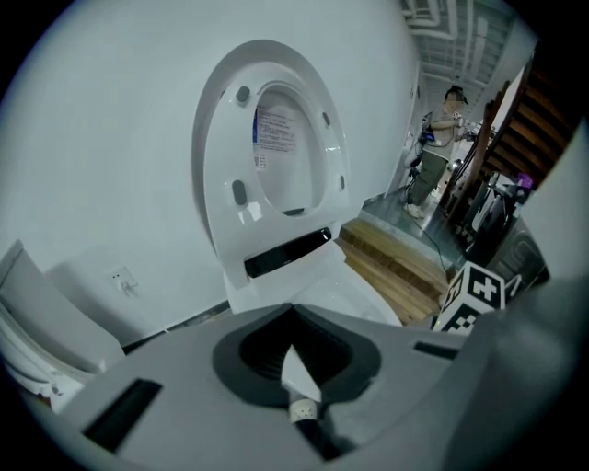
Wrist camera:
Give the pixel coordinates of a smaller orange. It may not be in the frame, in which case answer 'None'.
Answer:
None
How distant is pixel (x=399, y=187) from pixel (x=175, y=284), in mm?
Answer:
3766 millimetres
